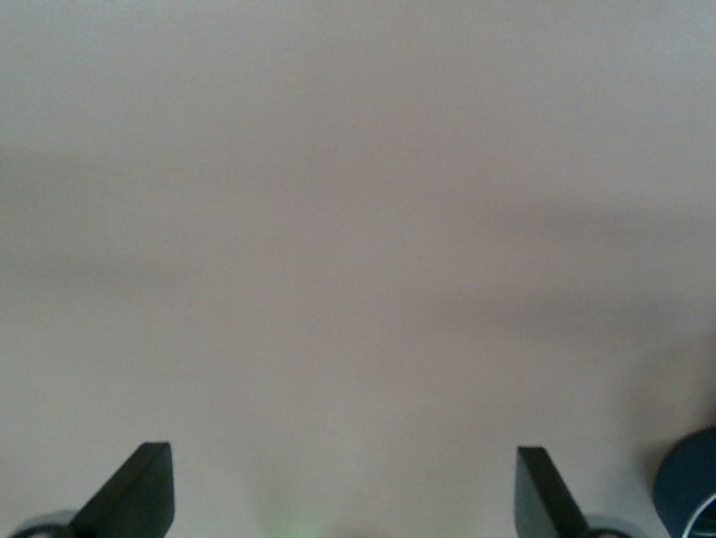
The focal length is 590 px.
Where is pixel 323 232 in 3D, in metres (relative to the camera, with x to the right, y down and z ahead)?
(-0.033, -0.035, 0.568)

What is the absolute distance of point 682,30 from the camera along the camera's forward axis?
0.49 m

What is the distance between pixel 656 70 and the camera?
500 millimetres

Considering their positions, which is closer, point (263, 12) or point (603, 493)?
point (263, 12)

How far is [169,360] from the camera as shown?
0.62m

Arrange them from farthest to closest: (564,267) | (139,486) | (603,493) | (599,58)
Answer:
(603,493), (564,267), (599,58), (139,486)

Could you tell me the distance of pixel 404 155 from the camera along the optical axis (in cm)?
53.8

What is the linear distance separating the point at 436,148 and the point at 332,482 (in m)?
0.39

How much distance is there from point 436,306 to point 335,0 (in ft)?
0.99

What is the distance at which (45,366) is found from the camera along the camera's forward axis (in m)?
0.64

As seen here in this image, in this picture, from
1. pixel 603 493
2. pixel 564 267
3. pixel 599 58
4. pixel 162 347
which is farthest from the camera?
pixel 603 493

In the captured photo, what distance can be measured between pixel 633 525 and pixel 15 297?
72.7 cm

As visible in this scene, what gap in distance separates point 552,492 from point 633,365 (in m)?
0.54

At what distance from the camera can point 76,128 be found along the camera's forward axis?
54.5 centimetres

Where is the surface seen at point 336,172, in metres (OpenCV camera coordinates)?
(-0.019, -0.091, 0.547)

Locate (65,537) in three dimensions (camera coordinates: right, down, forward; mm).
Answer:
(-55, 51, 115)

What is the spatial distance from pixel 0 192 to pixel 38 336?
0.505 ft

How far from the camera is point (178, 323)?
61.0 centimetres

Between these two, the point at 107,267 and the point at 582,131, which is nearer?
the point at 582,131

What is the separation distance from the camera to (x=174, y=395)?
640mm

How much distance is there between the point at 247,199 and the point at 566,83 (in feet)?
1.02

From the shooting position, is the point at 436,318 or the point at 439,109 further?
the point at 436,318

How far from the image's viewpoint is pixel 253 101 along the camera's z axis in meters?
0.53
